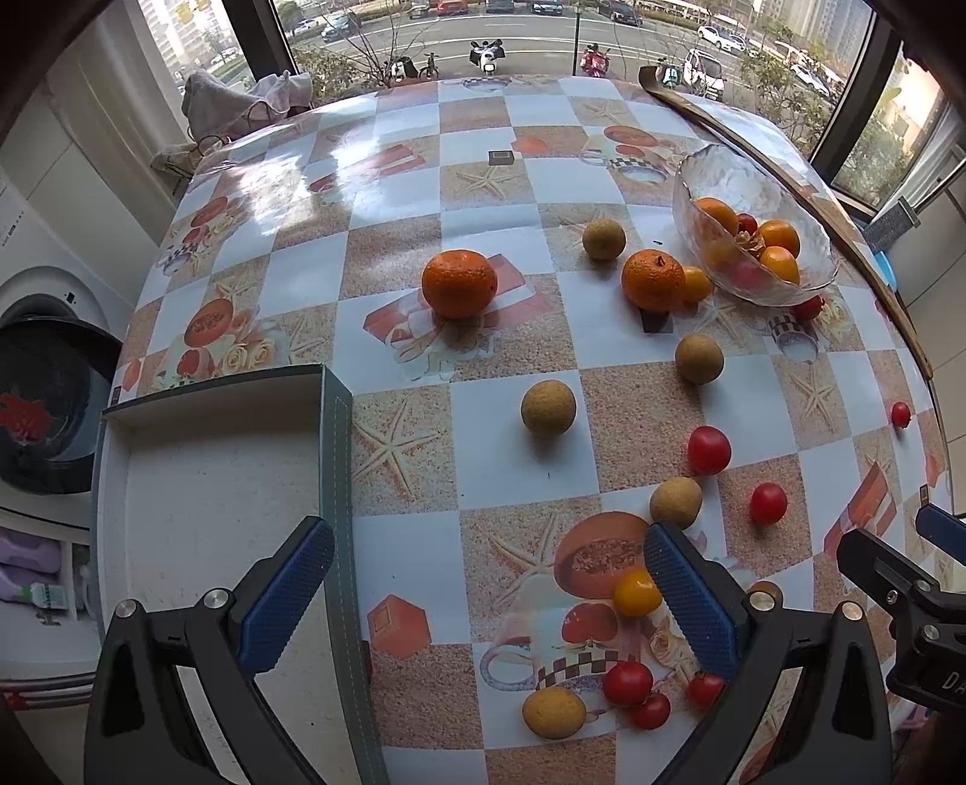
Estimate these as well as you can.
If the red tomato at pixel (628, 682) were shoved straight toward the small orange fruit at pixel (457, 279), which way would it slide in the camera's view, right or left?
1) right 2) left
2) left

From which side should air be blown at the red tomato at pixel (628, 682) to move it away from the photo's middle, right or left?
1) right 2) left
2) left

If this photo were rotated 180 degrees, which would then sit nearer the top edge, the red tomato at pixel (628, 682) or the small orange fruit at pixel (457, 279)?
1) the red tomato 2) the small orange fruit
1) the red tomato

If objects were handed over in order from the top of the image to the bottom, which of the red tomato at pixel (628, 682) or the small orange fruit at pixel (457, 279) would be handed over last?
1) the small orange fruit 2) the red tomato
2) the red tomato

